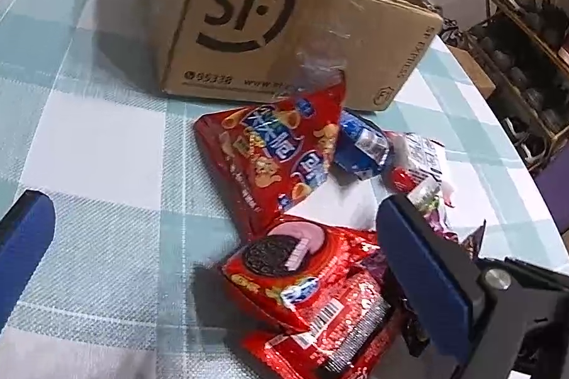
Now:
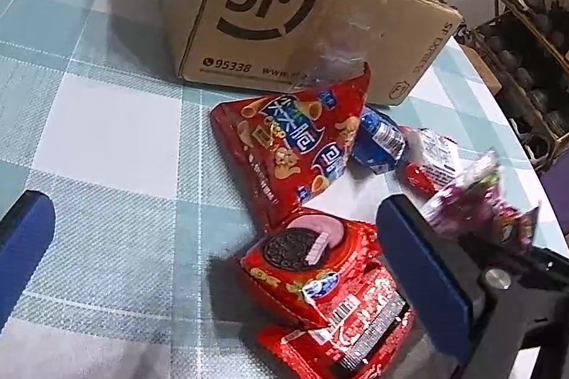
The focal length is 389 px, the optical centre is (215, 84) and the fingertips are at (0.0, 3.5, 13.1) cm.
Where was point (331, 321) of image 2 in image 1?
[313, 325]
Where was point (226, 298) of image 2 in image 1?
[210, 304]
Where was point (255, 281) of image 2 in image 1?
[236, 287]
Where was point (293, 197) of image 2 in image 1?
[275, 205]
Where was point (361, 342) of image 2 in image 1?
[346, 345]
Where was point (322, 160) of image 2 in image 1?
[302, 167]
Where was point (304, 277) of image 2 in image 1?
[283, 283]
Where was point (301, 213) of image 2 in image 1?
[283, 220]
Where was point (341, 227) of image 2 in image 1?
[321, 233]
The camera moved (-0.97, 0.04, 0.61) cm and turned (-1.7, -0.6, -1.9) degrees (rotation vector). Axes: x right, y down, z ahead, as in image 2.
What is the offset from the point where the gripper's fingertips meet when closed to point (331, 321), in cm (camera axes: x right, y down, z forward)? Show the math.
Same point in image 1: (313, 325)
Lens distortion: too large to triangulate
Estimated depth ≈ 15.3 cm
Right of the camera ≈ 5.5 cm
Down from the camera ≈ 11.2 cm
From the fingertips = (right, down, depth) - fingertips = (5.5, 11.2, 15.3) - (0.0, 3.5, 13.1) = (5.5, 7.7, 2.2) cm
Is that point where the fingertips would close? no
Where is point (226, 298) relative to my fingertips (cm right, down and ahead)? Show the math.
Same point in image 1: (210, 304)
Lens distortion: too large to triangulate
Estimated depth ≈ 17.9 cm
Right of the camera ≈ 0.6 cm
Down from the camera ≈ 11.1 cm
From the fingertips = (right, down, depth) - fingertips = (0.6, 11.1, 17.9) - (0.0, 3.5, 13.1) = (0.6, 7.6, 4.8) cm
Is that point where the fingertips would close? no
